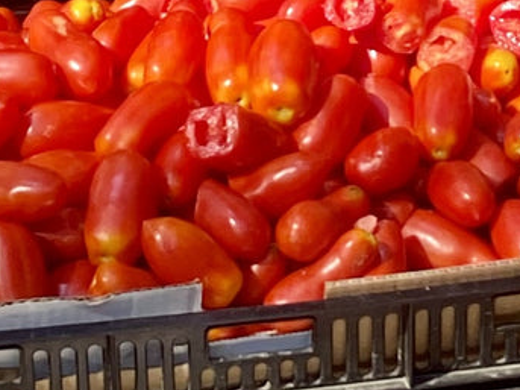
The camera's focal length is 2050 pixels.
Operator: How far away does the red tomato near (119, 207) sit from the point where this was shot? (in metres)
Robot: Approximately 1.32 metres
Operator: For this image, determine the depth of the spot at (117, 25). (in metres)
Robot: Approximately 1.50 metres
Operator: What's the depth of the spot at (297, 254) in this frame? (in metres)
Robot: Approximately 1.33 metres
